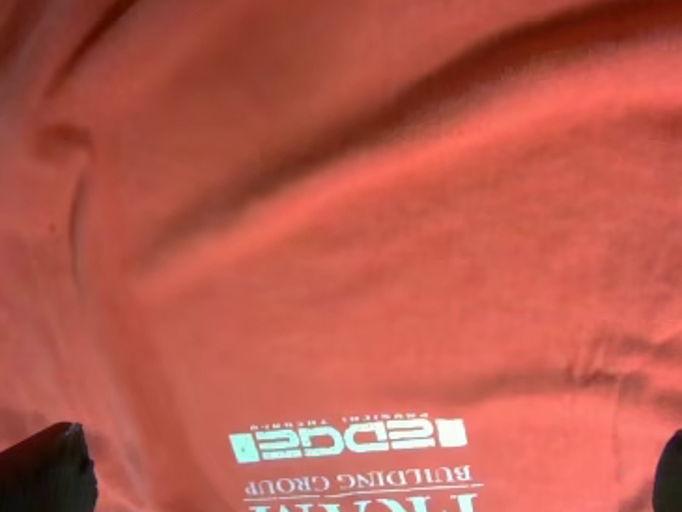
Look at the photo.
> Camera distance of pixel (150, 456)?
27.7 cm
> What is the depth value of pixel (51, 109)?
22.5 cm
> What is the distance between pixel (462, 148) and pixel (454, 432), measured point to point?
11.2 cm
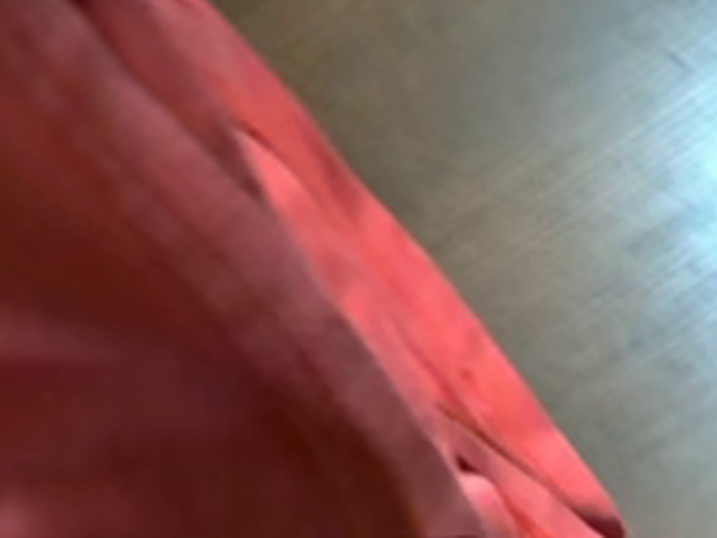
> Camera distance of pixel (597, 269)?
18.2 cm
> What is the depth value of pixel (531, 202)?
17.4 cm
> What is the distance between pixel (97, 421) and pixel (531, 202), measured point to point?
9.4 cm
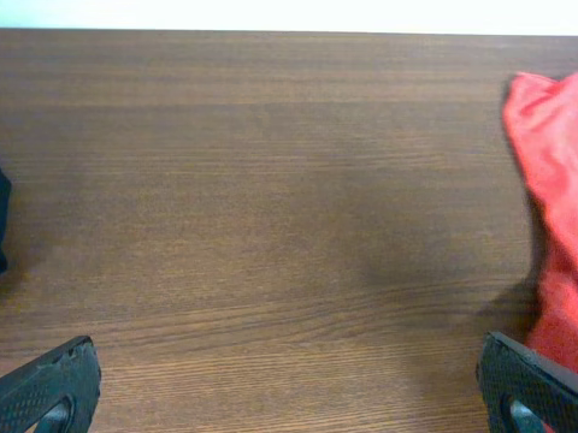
> Camera distance of pixel (487, 390)?
9.2 cm
> What is the depth value of pixel (540, 319)?
33.0 cm
> What is the distance between pixel (98, 150) and pixel (567, 290), measured point to point?
46.4 cm
